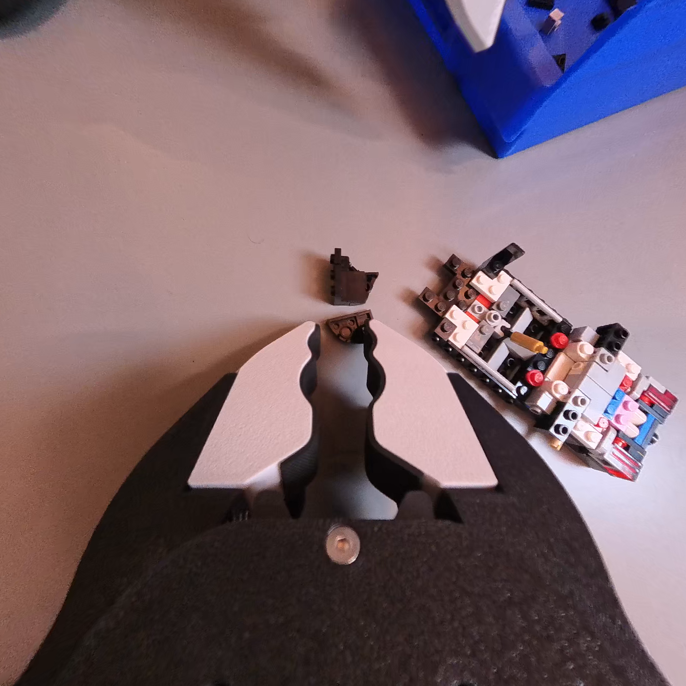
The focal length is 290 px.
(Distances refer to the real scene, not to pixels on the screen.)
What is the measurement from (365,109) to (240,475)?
0.659 ft

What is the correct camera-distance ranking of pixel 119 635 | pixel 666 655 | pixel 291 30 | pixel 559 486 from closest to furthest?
pixel 119 635 < pixel 559 486 < pixel 666 655 < pixel 291 30

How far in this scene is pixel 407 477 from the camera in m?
0.07

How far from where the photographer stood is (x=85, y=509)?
0.12 metres

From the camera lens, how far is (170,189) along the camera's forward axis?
5.95 inches

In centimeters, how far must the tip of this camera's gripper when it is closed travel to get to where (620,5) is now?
28.4

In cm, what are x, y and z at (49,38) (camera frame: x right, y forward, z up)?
(-16.0, 15.7, 16.6)

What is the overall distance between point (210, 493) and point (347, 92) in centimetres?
21.3

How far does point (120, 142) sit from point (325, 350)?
155mm

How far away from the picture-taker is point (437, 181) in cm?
16.7

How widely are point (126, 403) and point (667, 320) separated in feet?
0.96

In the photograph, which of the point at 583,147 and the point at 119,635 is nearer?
the point at 119,635

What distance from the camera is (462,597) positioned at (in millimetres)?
44

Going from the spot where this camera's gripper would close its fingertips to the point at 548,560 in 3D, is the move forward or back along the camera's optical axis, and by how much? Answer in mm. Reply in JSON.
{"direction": "back", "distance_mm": 93}

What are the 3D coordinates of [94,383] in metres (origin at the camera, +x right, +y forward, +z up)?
(-0.115, 0.133, -0.019)

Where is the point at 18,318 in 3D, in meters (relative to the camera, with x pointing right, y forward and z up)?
(-0.151, 0.134, 0.011)

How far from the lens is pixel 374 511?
0.448 ft

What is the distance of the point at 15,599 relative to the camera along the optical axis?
0.12 meters

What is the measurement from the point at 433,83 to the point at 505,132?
0.07 meters

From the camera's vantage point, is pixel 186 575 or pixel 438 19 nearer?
pixel 186 575

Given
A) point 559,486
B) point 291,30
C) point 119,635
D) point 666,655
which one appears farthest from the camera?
point 291,30

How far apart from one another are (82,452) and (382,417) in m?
0.14

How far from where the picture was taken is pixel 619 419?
0.437ft

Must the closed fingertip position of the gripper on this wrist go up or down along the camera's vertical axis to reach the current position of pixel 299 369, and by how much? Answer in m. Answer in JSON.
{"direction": "down", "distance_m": 0.017}

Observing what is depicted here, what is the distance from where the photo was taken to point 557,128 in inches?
6.38

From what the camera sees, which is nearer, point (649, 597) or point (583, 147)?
point (649, 597)

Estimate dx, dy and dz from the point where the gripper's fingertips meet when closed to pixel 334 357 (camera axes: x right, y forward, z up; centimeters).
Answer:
(-0.4, 0.2, -1.6)
